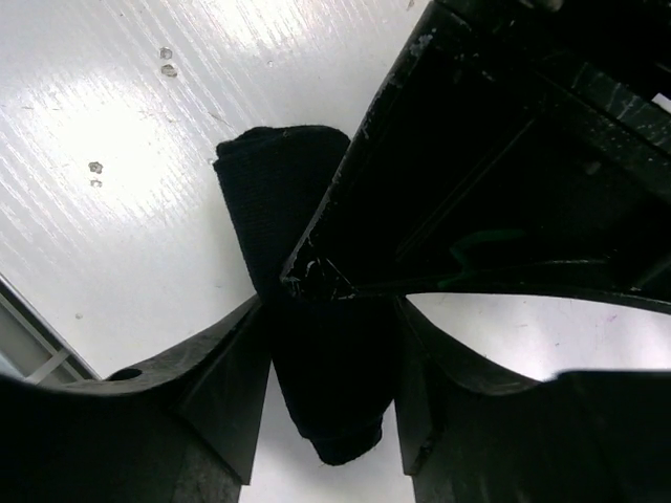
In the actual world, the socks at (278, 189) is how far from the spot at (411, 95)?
I get 52 millimeters.
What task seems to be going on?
The gripper seems to be picking up or putting down a bundle of dark fabric on a white surface.
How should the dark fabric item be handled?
Pinch it firmly across its middle and lift it straight up so it stays folded and doesn't snag on the black plastic corner.
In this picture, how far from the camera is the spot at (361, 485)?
Looks like 177 millimeters.
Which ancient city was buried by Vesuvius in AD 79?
Pompeii
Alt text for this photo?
Black gripper jaws close around a dark cloth bundle on a scuffed white surface, beside a scratched black plastic object.
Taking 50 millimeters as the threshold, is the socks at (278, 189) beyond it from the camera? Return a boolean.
True
